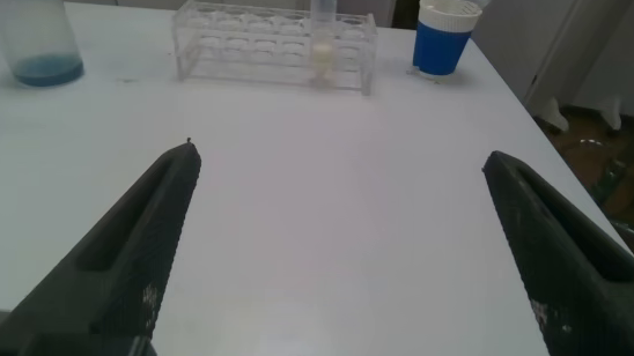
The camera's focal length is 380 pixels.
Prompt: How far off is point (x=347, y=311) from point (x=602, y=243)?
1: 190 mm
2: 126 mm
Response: 1

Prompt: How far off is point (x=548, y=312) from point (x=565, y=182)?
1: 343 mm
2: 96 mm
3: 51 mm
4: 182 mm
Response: 1

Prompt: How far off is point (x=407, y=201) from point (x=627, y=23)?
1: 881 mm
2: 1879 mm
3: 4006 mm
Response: 2

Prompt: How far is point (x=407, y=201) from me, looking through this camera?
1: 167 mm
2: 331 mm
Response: 2

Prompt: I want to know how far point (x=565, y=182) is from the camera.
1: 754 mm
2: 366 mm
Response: 2

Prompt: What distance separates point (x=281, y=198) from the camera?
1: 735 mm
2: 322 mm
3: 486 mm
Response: 2

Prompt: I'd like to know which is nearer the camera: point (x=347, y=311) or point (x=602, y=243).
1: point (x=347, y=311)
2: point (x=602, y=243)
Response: 2

